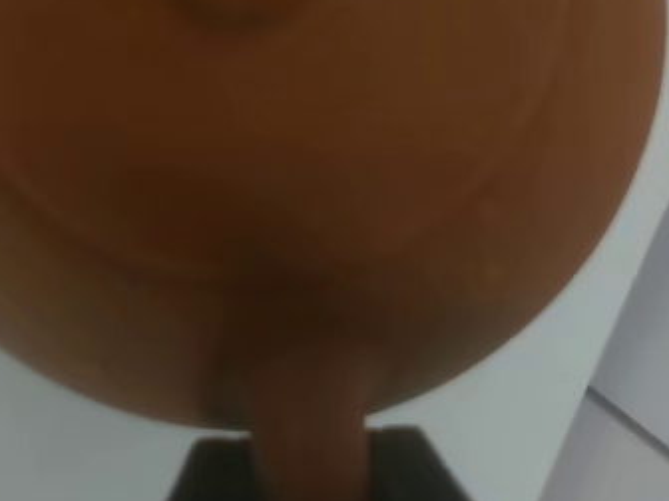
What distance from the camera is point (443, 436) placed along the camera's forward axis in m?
0.394

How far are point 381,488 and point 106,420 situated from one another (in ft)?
0.647

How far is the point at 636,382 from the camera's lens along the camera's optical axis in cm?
42.6

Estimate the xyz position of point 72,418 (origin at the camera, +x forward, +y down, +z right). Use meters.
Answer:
(0.283, 0.040, -0.062)

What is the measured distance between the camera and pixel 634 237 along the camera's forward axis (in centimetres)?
40.3

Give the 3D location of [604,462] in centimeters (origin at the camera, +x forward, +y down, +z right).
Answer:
(43.9, 7.4, 9.5)

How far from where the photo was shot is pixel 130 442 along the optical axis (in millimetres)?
299

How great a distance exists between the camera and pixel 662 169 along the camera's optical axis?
0.392m

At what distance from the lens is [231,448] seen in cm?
11.3

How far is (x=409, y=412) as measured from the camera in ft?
1.225

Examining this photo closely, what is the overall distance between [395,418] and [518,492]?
0.310 feet

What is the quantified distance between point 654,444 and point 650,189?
91 mm

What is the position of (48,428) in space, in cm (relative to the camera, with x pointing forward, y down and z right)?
(27.9, 4.2, -6.7)

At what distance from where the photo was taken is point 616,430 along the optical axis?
43.4 centimetres

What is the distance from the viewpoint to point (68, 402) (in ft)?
0.916
